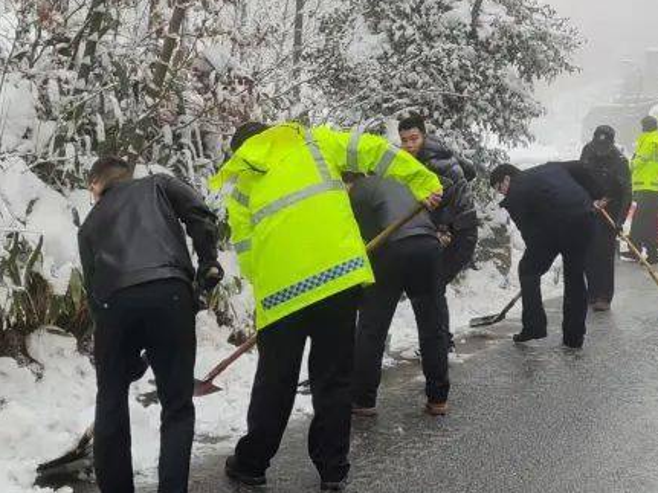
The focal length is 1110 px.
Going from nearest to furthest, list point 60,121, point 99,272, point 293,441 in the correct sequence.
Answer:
point 99,272 < point 293,441 < point 60,121

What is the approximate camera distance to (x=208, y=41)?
845 cm

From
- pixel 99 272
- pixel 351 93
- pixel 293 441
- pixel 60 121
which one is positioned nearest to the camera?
pixel 99 272

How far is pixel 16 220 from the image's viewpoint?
632cm

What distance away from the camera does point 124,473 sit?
170 inches

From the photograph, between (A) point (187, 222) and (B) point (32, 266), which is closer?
(A) point (187, 222)

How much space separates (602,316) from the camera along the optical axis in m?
9.62

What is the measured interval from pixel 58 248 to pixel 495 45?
7187mm

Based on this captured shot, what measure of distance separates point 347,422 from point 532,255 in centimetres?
375

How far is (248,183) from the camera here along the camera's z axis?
477 cm

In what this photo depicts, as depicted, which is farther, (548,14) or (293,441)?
(548,14)

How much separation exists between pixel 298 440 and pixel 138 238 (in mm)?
1903

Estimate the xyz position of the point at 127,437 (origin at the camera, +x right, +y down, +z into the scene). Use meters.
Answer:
(-0.78, 0.74, 4.33)

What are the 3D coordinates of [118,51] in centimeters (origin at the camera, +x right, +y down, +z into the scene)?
(-144, -134, 767)

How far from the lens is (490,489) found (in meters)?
4.88

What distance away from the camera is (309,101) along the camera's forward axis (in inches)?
449

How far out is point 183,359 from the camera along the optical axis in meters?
4.35

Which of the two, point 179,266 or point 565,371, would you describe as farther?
point 565,371

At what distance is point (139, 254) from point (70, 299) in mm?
2522

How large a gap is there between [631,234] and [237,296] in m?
7.17

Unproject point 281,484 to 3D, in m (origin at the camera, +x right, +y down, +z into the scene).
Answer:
(-0.21, 1.06, 5.00)

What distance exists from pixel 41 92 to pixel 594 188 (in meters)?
4.05

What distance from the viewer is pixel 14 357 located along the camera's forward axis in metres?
6.25
